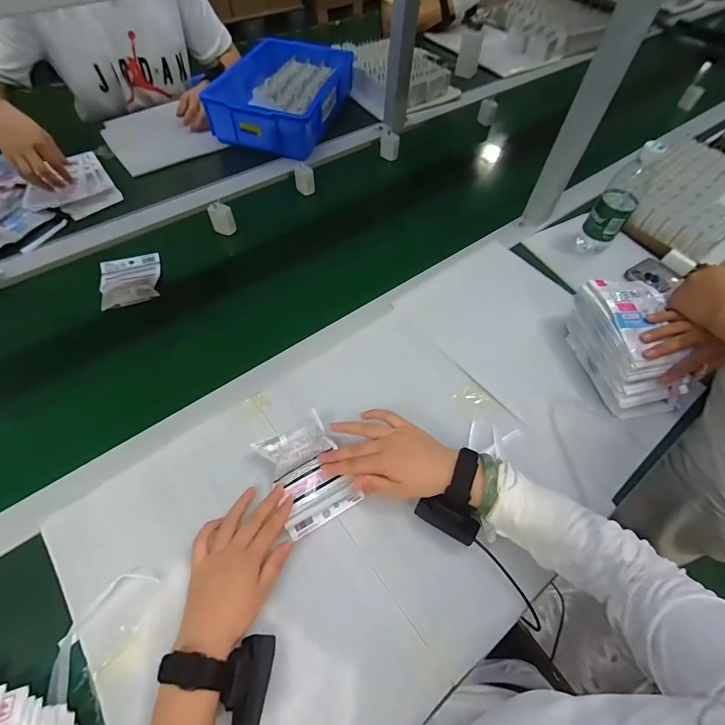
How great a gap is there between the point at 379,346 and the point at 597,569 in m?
0.38

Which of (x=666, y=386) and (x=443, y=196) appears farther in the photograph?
(x=443, y=196)

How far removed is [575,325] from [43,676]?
30.04 inches

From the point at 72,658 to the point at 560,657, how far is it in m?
0.87

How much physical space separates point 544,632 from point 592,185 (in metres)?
0.94

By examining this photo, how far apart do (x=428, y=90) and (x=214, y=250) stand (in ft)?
2.32

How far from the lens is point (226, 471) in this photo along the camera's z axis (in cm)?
47.5

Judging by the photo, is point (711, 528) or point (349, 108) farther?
point (349, 108)

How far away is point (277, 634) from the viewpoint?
390 millimetres

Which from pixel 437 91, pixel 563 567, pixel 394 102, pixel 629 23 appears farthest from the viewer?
pixel 437 91

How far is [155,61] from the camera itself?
0.89 metres

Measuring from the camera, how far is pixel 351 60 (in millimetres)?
955

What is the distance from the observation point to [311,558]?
0.43m

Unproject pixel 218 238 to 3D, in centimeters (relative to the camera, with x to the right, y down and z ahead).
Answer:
(-29.9, -25.9, 77.5)

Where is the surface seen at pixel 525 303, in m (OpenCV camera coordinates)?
(0.271, -0.097, 0.619)

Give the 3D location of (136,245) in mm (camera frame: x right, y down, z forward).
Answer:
(-442, -229, 727)

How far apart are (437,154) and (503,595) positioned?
1.00 metres

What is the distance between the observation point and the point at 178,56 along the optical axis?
3.019 feet

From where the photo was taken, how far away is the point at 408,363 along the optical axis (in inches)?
22.64

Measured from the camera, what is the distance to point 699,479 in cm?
51.0

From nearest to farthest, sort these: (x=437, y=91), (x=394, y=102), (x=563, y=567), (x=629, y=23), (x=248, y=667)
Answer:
(x=248, y=667) → (x=563, y=567) → (x=629, y=23) → (x=394, y=102) → (x=437, y=91)

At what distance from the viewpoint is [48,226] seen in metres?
0.70

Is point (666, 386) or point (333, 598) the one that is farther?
point (666, 386)
